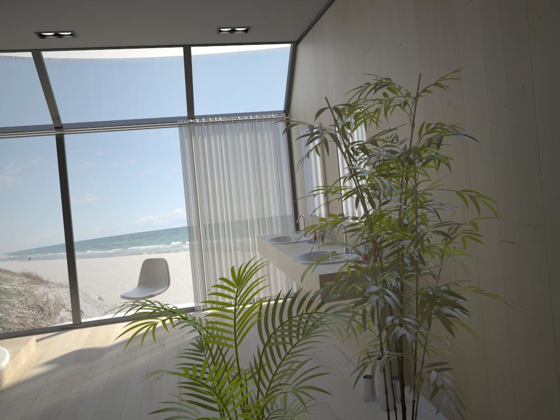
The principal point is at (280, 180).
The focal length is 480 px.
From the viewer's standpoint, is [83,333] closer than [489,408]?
No

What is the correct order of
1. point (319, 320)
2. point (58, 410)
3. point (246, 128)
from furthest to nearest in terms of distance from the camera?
point (246, 128) > point (58, 410) > point (319, 320)

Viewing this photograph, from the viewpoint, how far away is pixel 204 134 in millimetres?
5260

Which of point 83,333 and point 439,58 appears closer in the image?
point 439,58

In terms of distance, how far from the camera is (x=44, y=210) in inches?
556

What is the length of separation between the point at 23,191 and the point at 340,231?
1252 cm

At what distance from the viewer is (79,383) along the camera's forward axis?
3.59 m

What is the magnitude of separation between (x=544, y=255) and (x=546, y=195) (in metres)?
0.23

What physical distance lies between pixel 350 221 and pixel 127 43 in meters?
2.62

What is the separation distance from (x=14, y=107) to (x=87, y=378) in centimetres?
1239

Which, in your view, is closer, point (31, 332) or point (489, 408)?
point (489, 408)

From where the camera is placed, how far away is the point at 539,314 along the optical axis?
1871 mm

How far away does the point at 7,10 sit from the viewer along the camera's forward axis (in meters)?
3.47

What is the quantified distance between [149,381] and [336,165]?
2207mm

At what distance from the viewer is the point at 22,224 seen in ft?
45.3

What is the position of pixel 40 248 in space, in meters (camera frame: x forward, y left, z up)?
(14.05, 6.94, -1.96)

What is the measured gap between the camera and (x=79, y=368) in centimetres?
389

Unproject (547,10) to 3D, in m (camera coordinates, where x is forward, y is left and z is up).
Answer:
(1.70, -0.94, 0.60)

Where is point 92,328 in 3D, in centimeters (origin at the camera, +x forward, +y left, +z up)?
(501, 194, -153)

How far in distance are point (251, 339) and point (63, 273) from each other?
11882 mm

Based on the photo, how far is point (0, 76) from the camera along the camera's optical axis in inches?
539

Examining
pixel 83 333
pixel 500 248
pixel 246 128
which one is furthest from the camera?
pixel 246 128

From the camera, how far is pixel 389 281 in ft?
6.70
